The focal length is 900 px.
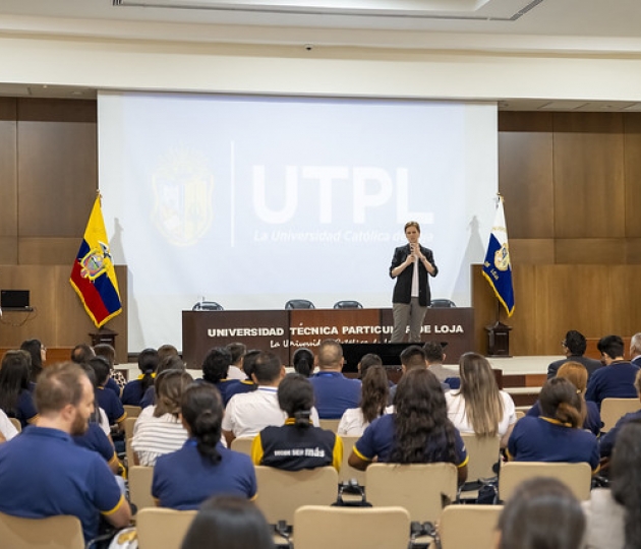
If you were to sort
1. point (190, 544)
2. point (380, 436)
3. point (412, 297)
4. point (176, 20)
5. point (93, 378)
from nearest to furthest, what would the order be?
point (190, 544), point (380, 436), point (93, 378), point (412, 297), point (176, 20)

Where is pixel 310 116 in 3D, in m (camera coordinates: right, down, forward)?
(-0.13, -2.15, 12.27)

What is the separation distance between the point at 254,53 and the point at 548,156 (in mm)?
4847

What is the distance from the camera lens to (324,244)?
12227mm

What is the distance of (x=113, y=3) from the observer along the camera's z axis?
10469 mm

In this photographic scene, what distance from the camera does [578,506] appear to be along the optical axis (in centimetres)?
150

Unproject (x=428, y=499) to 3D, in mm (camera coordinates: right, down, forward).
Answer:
(449, 934, 3730)

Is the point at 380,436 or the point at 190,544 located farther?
the point at 380,436

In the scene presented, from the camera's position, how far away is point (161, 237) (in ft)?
39.0

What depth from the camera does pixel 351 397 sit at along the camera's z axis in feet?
18.0

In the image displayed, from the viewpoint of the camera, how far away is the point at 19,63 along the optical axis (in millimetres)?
11328

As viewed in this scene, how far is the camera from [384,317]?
10984 mm

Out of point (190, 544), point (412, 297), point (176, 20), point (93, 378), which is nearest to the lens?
point (190, 544)

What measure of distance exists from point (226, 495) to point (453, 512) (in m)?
1.48

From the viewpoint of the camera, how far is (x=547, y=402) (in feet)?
12.9

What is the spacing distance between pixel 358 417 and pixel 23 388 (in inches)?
77.7

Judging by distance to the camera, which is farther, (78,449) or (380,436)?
(380,436)

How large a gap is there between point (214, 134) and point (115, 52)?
5.36 feet

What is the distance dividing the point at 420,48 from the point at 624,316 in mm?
4964

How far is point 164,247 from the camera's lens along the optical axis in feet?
39.1

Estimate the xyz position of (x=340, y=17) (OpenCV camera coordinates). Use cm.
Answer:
(24, -316, 1108)

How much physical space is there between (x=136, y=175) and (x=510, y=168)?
220 inches

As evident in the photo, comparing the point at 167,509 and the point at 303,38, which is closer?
the point at 167,509
